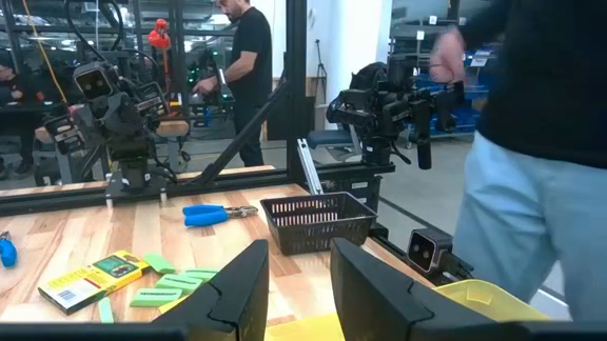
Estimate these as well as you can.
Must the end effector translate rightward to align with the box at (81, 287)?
No.
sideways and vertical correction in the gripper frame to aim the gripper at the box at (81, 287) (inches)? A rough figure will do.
10 in to the left and 8 in down.
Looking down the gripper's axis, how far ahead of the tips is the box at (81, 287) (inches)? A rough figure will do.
10 in.
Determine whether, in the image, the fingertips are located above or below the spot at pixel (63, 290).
Above.
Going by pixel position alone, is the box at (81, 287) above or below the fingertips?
Below.
